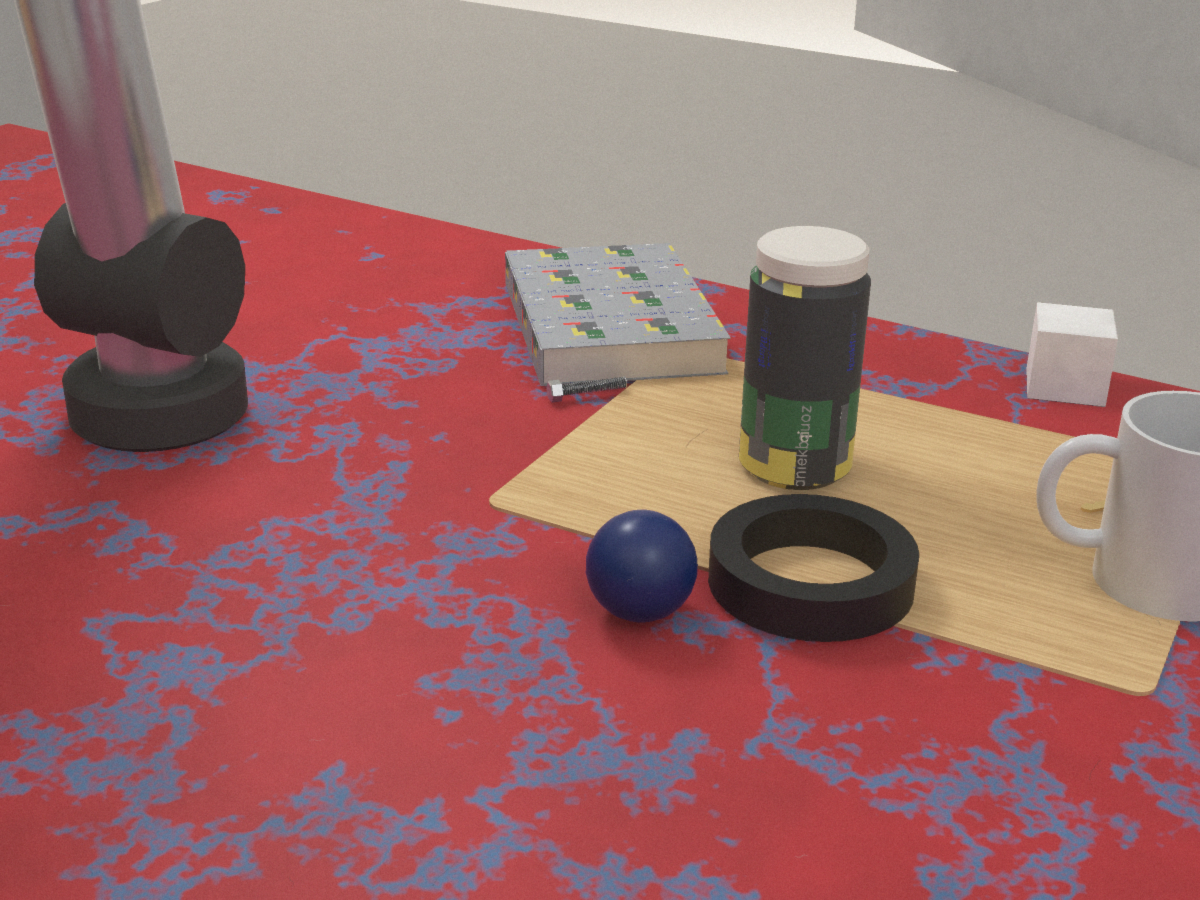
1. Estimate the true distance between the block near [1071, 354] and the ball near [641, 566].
~15.9 inches.
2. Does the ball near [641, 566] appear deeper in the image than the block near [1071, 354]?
No.
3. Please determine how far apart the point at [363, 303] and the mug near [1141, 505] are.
~23.9 inches.
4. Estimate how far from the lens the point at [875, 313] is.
~133.2 inches.
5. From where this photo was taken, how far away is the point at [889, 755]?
~27.1 inches.
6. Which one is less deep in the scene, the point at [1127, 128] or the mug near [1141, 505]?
The mug near [1141, 505].
